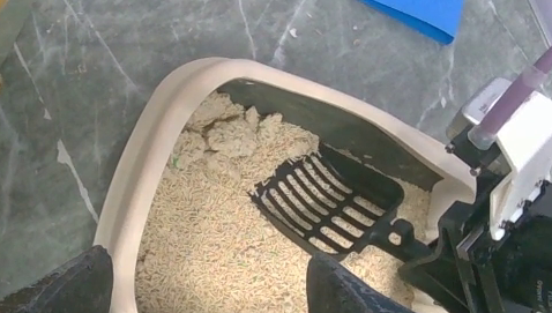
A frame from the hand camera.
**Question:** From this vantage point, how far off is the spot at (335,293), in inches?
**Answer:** approx. 4.3 inches

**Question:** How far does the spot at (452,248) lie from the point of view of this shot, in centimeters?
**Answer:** approx. 31.9 centimeters

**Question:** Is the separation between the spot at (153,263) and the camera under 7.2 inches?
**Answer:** nope

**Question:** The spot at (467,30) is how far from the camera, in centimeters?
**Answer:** approx. 63.1 centimeters

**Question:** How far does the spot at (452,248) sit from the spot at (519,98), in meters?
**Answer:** approx. 0.100 meters

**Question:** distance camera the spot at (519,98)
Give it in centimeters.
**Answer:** approx. 27.3 centimeters

